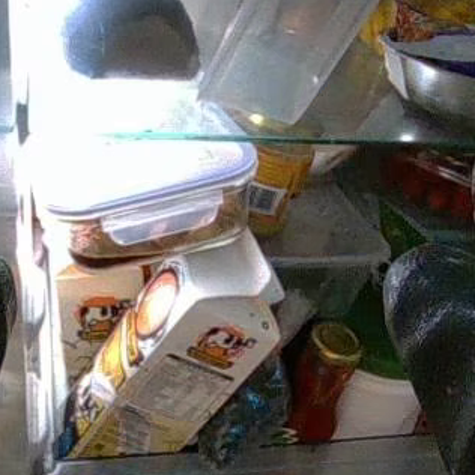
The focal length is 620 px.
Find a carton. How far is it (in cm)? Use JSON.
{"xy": [181, 350], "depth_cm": 38.1}
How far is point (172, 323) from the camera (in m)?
0.37
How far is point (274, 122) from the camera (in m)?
0.29
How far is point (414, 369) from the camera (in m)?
0.09
